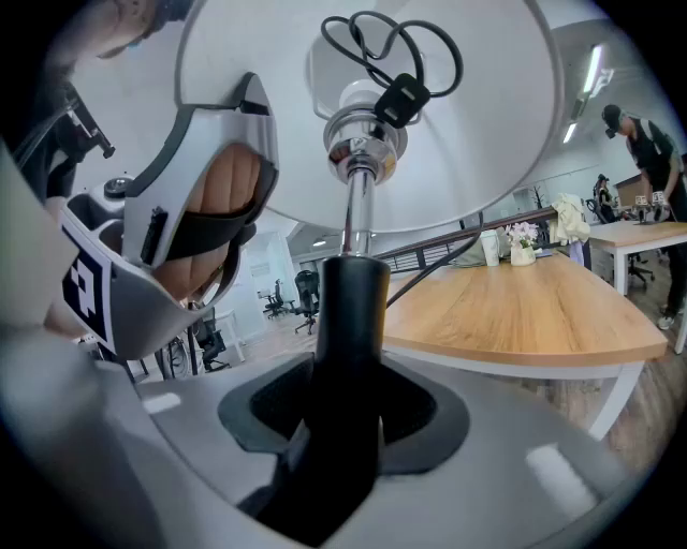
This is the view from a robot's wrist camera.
The surface at [287, 257] or the surface at [205, 340], which one's closer?

Between the surface at [205, 340] and the surface at [287, 257], the one that comes first in depth is the surface at [205, 340].

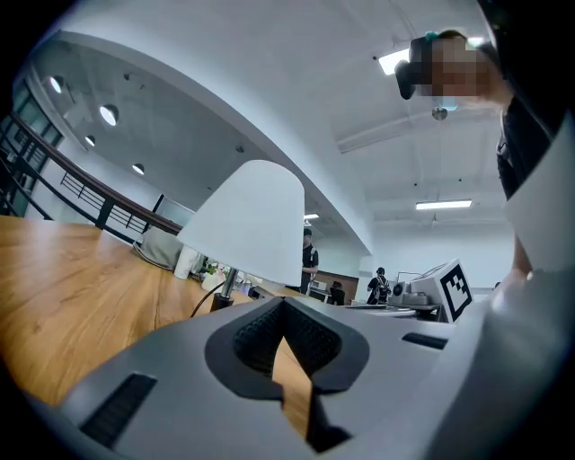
The surface at [364, 208] or the surface at [340, 257], which one's closer?

Between the surface at [340, 257] and the surface at [364, 208], the one that comes first in depth is the surface at [364, 208].

